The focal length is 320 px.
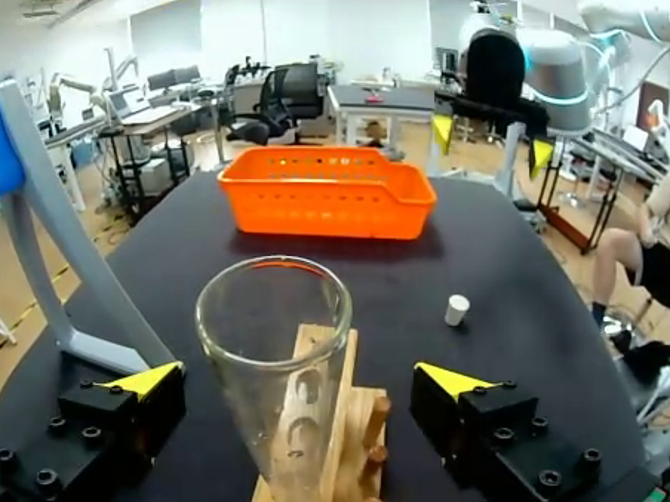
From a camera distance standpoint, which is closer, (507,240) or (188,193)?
(507,240)

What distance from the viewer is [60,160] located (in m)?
2.524

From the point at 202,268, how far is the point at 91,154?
16.276 feet

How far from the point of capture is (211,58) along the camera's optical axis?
4325 millimetres

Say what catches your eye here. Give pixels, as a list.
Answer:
- glass test tube [273,357]

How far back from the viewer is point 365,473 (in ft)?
0.499

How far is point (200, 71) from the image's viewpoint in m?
4.457

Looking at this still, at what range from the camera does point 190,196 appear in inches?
21.88

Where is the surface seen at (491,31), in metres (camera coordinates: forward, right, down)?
(0.242, 0.174, -0.228)

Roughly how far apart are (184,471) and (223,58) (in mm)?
5658

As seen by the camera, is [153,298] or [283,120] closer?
[153,298]

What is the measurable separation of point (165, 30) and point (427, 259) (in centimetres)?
610.9

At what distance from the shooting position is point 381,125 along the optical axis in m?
3.552

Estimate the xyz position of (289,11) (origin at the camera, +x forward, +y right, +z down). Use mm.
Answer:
(3878, -577, -3802)

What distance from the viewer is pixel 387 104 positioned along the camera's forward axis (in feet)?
5.226

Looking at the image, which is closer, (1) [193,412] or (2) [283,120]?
(1) [193,412]

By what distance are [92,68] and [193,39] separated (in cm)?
185.2

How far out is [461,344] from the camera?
0.287 m
